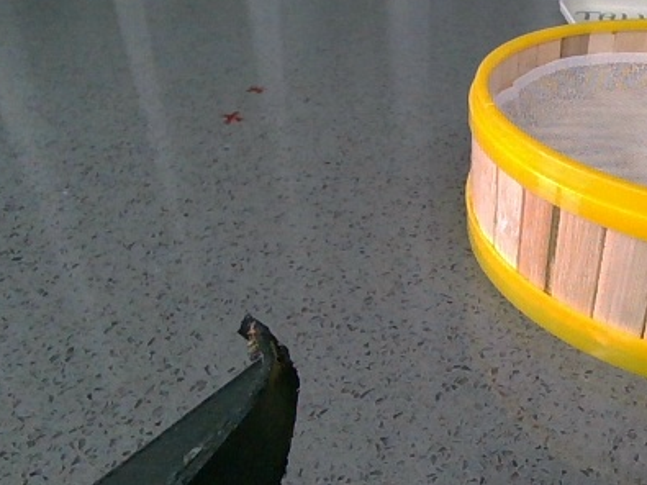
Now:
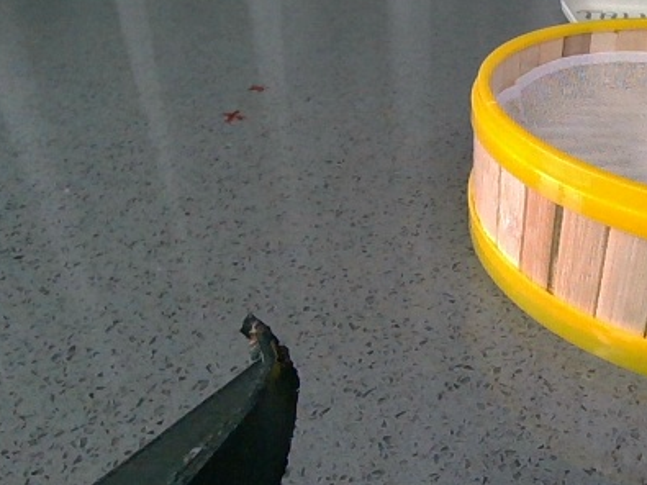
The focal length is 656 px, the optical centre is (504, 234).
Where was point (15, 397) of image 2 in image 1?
[13, 398]
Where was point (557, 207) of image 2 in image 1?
[554, 208]
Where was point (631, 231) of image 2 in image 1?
[628, 232]
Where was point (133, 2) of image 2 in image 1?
[132, 4]
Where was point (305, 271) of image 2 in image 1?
[303, 272]
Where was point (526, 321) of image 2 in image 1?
[524, 322]
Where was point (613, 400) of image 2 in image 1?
[610, 401]
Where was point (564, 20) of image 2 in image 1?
[562, 21]
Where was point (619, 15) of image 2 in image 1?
[618, 16]
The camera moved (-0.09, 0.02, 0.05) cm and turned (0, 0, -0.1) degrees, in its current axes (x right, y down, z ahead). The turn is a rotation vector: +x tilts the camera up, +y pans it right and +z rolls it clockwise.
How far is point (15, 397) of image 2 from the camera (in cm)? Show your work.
Match in image 1: (13, 398)
Lens distortion: too large to triangulate
Depth by eye ~ 19.9 cm
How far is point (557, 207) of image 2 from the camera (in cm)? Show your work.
Match in image 1: (554, 208)
Lens distortion: small
Without the rotation = (554, 208) rotated by (0, 0, 0.1) degrees = (554, 208)
Disparity in x = 554 - 557 = -3 px, too small to triangulate
Depth by eye ~ 21.1 cm
